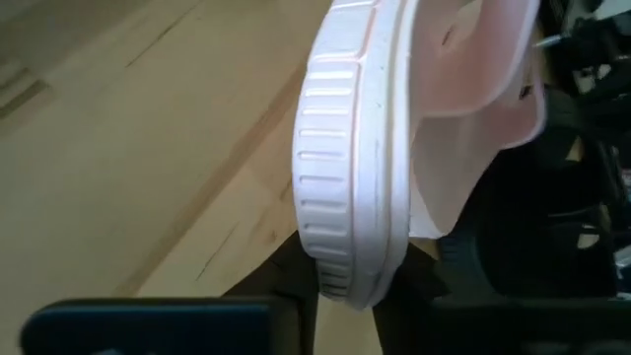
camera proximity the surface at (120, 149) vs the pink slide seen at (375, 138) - the pink slide seen at (375, 138)
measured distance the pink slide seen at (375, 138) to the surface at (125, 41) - 0.11 metres
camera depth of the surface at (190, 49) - 0.13 metres
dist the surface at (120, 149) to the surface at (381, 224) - 0.10 metres
